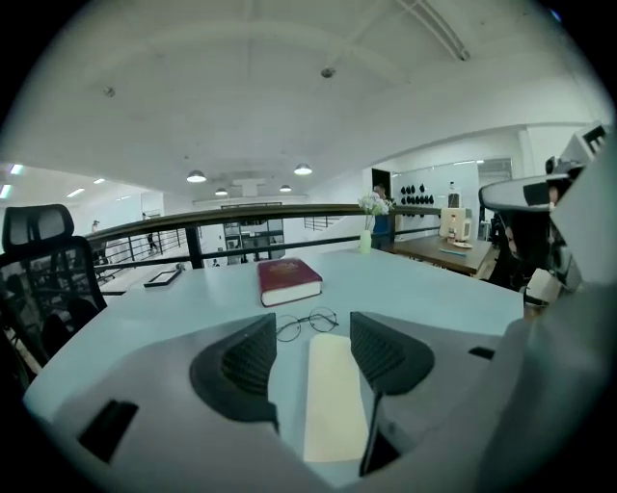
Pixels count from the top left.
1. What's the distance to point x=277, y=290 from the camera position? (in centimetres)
33.7 centimetres
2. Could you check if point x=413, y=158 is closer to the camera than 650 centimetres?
Yes
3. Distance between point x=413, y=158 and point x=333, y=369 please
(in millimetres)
5509 millimetres
